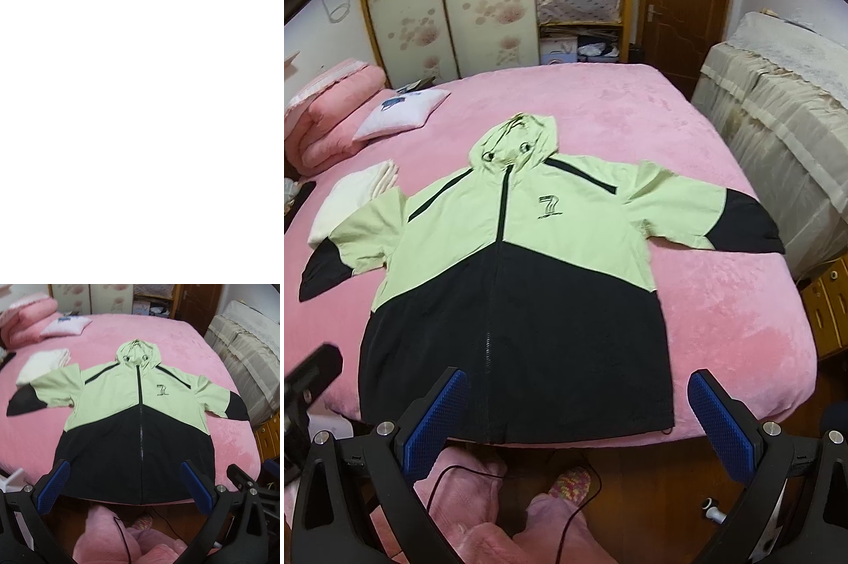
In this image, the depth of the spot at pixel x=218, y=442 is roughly 21.8 in.
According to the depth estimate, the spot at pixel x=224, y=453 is 20.9 in from the camera.
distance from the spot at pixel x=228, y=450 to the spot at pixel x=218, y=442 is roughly 2.9 in
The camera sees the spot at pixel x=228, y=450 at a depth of 21.3 in.
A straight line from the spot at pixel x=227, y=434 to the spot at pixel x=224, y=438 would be 1.5 in long.
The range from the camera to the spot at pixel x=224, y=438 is 22.5 in.
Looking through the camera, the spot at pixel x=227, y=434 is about 23.2 in away.
